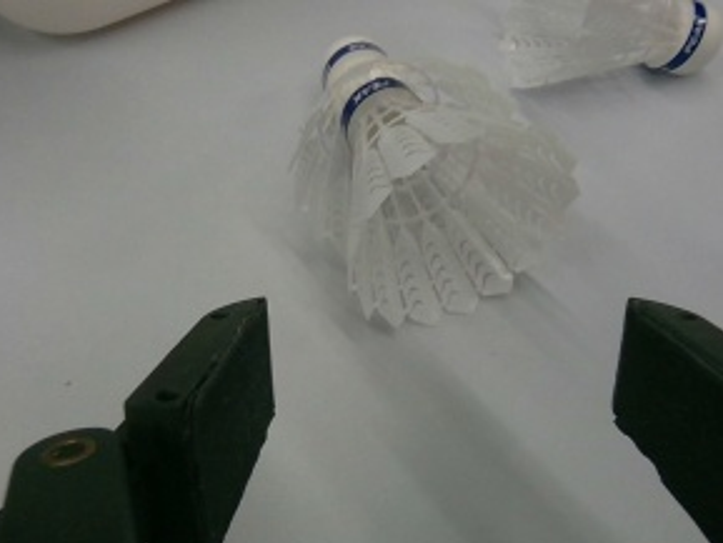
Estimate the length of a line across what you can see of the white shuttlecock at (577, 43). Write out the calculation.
Real span: about 8.2 cm
Edges: (501, 43), (719, 43)
Span in the image = 719 - 501 = 218 px
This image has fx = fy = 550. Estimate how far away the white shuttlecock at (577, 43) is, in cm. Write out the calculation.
Distance from the camera = focal length * real span / span in the image = 550 * 8.2 / 218 = 20.7 cm
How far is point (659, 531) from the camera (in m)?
0.134
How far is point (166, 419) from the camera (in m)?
0.066
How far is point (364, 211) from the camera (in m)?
0.141
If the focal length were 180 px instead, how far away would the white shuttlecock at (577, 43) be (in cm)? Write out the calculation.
Distance from the camera = focal length * real span / span in the image = 180 * 8.2 / 218 = 6.8 cm
